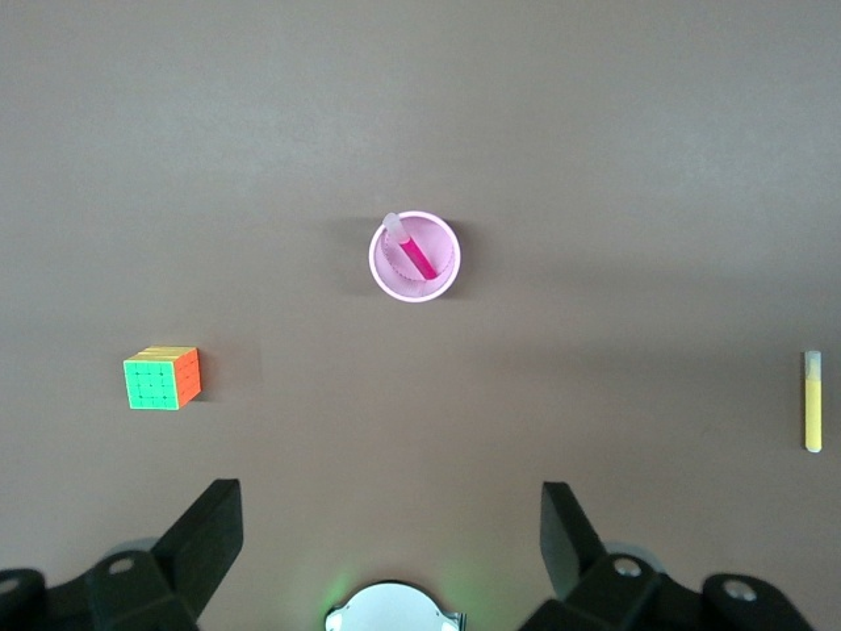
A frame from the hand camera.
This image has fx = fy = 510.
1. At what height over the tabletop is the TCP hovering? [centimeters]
approximately 45.7cm
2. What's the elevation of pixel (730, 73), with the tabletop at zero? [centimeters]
approximately 0.0cm
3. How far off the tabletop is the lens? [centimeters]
approximately 60.1cm
